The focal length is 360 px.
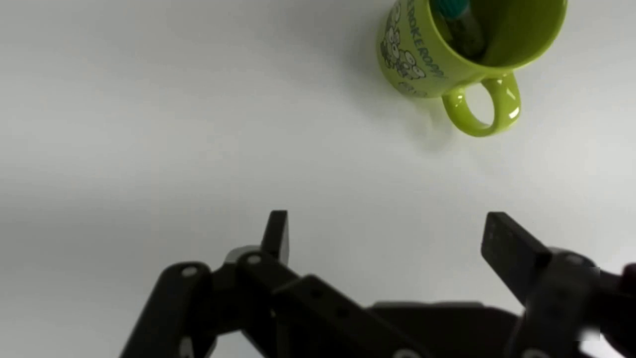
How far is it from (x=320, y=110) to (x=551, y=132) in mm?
196

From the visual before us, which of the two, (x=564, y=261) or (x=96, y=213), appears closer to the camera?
(x=564, y=261)

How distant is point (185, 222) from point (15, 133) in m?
0.132

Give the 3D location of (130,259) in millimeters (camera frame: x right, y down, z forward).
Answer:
(-142, 59, 273)

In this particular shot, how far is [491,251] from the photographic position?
6.06 inches

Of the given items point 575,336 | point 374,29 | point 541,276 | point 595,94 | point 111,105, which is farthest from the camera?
point 595,94

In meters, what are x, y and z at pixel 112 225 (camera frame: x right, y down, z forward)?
(-0.154, 0.033, 0.270)

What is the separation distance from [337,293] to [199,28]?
246 millimetres

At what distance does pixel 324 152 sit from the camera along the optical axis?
286 millimetres

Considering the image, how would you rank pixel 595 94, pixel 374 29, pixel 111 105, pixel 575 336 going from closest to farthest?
pixel 575 336
pixel 111 105
pixel 374 29
pixel 595 94

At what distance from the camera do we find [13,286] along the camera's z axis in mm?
264

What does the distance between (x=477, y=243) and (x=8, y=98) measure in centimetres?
37.1

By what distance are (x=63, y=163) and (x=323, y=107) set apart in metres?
0.195

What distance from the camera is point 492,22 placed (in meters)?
0.251

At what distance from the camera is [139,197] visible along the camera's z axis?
0.271m

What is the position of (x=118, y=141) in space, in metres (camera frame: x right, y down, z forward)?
(-0.148, -0.029, 0.267)

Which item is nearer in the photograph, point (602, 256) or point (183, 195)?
point (183, 195)

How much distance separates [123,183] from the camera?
269 millimetres

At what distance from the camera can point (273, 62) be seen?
10.94 inches

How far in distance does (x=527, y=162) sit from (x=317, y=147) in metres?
0.179

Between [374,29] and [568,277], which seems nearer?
[568,277]

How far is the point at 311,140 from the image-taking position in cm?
28.4

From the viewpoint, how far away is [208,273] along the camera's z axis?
0.356 feet
